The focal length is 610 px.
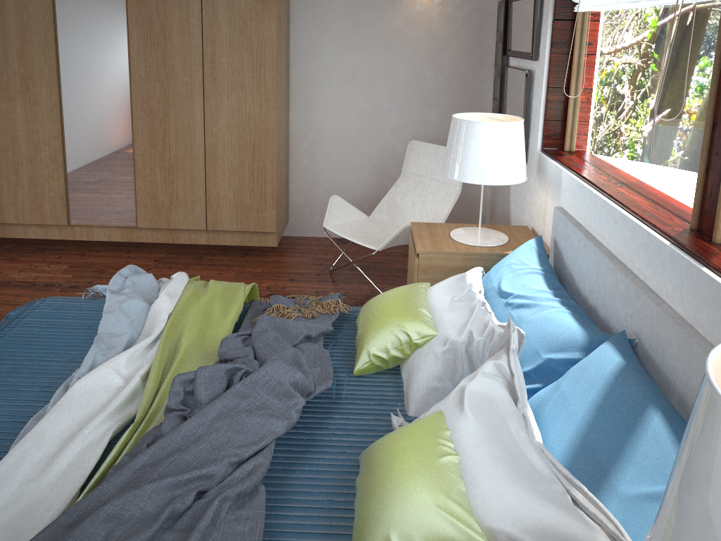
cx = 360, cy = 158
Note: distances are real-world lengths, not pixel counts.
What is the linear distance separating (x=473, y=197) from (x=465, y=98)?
28.2 inches

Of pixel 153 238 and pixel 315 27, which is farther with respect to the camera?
pixel 315 27

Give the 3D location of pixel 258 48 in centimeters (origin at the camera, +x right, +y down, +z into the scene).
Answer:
(-60, -65, 363)

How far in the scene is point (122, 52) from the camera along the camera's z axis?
12.0 feet

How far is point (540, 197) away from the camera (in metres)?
3.06

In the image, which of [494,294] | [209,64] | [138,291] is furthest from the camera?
[209,64]

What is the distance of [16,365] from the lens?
2141 mm

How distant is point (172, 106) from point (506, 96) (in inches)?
79.7

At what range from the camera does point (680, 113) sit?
6.50 feet

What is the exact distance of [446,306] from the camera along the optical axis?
2.22 meters

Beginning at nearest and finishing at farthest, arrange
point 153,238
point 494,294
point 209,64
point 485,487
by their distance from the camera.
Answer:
1. point 485,487
2. point 494,294
3. point 209,64
4. point 153,238

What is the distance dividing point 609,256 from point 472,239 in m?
0.87

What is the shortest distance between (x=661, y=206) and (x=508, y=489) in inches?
47.0

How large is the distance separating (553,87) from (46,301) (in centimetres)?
254

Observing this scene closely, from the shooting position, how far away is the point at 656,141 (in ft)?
7.03

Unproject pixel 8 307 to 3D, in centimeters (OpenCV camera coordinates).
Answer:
(-185, 78, 324)

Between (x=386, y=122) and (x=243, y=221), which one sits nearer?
(x=243, y=221)

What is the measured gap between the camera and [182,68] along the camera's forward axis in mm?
3667

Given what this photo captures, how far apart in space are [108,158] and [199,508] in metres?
2.82

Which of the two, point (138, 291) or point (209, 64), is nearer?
point (138, 291)

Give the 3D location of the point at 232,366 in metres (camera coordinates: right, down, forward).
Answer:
(-0.37, 0.60, 1.78)

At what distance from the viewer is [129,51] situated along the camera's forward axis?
365cm

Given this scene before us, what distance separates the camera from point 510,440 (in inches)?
57.4
